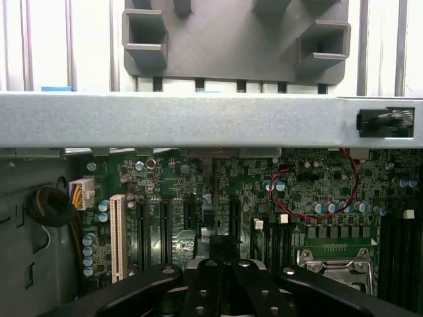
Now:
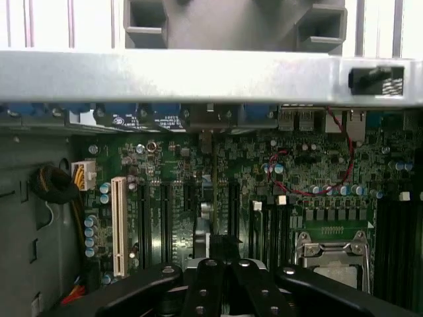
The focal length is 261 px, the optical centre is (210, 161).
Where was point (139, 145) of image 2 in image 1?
[139, 162]
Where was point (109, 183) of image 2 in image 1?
[108, 201]
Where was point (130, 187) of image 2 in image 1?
[129, 205]
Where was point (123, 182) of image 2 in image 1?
[122, 200]
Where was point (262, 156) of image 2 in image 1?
[264, 173]
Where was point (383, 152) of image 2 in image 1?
[386, 168]
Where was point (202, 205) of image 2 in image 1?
[202, 228]
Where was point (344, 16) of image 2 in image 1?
[348, 31]
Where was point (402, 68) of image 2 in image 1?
[413, 109]
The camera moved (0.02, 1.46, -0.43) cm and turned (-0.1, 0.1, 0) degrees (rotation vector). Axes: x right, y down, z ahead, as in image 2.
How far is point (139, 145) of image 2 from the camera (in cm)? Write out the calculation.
Same point in image 1: (139, 162)
Lens distortion: small
With the camera's turn undone = (139, 162) rotated by (0.1, -0.1, 0) degrees = (139, 162)
Shift in y = 162 - 145 = 17 px
Pixels from centre = 162 - 161 = 1 px
Depth = (focal length · move down - pixels from centre · move ahead) / shift = (261 · 1.46 - 1 · (-0.43)) / 17 = (381.06 - (-0.43)) / 17 = 381.49 / 17 = 22.4 cm
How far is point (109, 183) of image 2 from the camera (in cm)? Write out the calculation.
Same point in image 1: (108, 201)
Lens distortion: small
With the camera's turn undone = (108, 201) rotated by (0.1, -0.1, 0) degrees = (108, 201)
Shift in y = 201 - 183 = 18 px
Pixels from centre = 201 - 161 = 40 px
Depth = (focal length · move down - pixels from centre · move ahead) / shift = (261 · 1.46 - 40 · (-0.43)) / 18 = (381.06 - (-17.2)) / 18 = 398.26 / 18 = 22.1 cm
